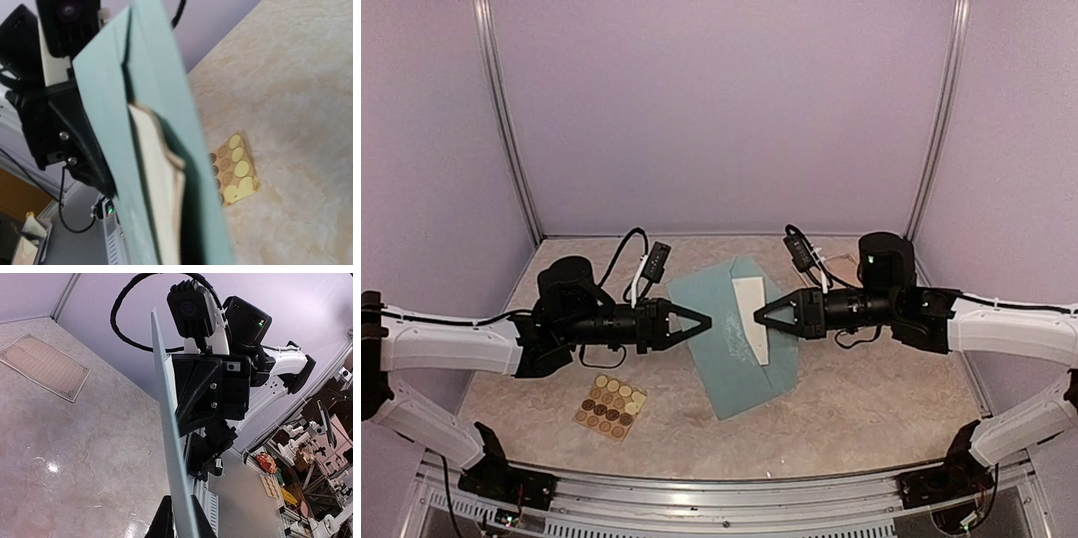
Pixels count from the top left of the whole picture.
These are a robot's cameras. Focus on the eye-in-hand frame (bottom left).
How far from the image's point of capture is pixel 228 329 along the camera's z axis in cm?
19.6

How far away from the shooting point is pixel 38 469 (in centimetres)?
25.5

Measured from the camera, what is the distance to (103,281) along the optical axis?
602 millimetres

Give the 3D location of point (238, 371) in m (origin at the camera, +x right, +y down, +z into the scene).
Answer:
(0.063, -0.035, 0.189)

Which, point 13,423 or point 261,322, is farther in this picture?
point 13,423

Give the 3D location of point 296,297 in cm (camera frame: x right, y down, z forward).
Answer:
(42.6, -38.6, 53.5)

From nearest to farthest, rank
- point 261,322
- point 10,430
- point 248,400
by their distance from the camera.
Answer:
point 248,400, point 261,322, point 10,430

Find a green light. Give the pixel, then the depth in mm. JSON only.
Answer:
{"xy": [259, 324], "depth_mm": 226}

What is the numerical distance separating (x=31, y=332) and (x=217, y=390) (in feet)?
2.043

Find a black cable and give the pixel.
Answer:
(114,314)

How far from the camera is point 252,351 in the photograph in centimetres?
25.4

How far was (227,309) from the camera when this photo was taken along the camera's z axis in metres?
0.229

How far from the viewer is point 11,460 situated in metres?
0.228

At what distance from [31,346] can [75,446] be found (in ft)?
1.135

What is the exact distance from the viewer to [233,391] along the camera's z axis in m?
0.193

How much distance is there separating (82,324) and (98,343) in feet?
0.369

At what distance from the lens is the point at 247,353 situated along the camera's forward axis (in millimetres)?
250

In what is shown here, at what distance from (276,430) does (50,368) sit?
2.732 ft

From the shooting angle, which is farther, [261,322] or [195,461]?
[195,461]
